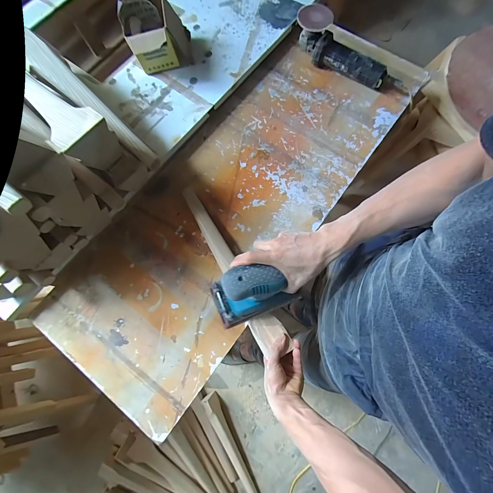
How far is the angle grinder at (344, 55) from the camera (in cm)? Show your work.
Endpoints: (299, 9), (378, 89)
Real size ≈ 32.5 cm
Size in pixels = √((378 − 299)² + (89 − 9)²) = 112 px
Focal length ≈ 250 px
Distance from the camera = focal length × real size ÷ size in pixels = 250 × 32.5 ÷ 112 = 72.5 cm
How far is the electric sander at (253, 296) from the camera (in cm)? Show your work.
Endpoints: (215, 304), (284, 275)
Real size ≈ 14.0 cm
Size in pixels = √((284 − 215)² + (304 − 275)²) = 75 px
Distance from the camera = focal length × real size ÷ size in pixels = 250 × 14.0 ÷ 75 = 46.7 cm
